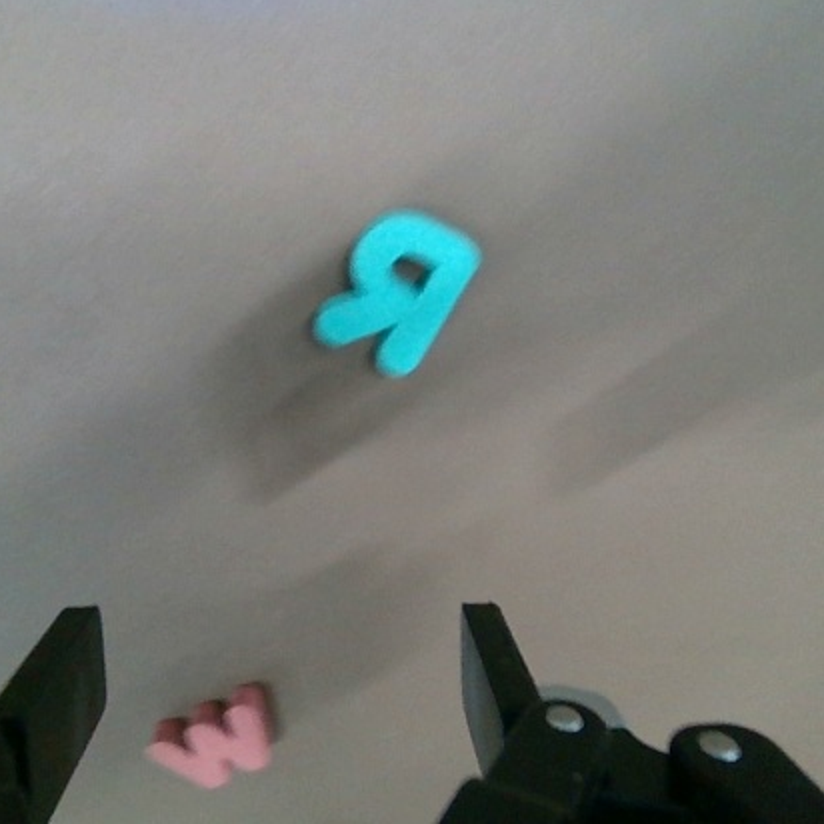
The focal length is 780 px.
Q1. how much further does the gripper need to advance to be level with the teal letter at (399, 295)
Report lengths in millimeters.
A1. Something like 17 mm.

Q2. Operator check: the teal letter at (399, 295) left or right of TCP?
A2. Pretty sure it's right.

